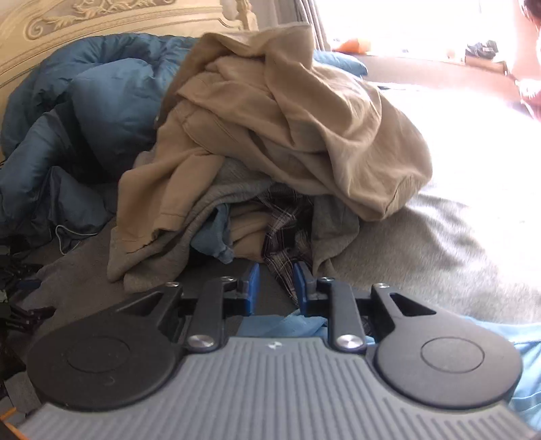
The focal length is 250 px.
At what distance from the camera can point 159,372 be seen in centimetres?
4.2

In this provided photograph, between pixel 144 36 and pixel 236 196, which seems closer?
pixel 236 196

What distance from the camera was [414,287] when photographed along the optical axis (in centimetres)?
21.3

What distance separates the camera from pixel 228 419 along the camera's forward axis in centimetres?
3.4

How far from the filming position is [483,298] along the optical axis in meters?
0.177

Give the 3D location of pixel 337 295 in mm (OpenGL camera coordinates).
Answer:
(23, -31, -86)

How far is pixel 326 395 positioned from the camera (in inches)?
1.56

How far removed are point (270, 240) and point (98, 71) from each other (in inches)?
22.42

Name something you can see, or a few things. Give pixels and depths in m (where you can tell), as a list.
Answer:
- carved headboard (101,20)
- dark blue quilt (68,128): 0.409 m

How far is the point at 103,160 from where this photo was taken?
1.514 ft

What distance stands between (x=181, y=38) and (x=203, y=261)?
2.837 feet

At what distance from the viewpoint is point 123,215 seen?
0.302 metres

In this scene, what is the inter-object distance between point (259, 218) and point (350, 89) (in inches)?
7.22

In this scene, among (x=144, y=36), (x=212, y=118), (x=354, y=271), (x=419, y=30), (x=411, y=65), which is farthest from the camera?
(x=419, y=30)

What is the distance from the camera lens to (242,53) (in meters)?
0.325

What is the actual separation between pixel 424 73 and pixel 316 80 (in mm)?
1779

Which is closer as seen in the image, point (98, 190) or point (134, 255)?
point (134, 255)

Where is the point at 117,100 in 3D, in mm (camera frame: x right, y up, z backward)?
(-339, 235, -432)
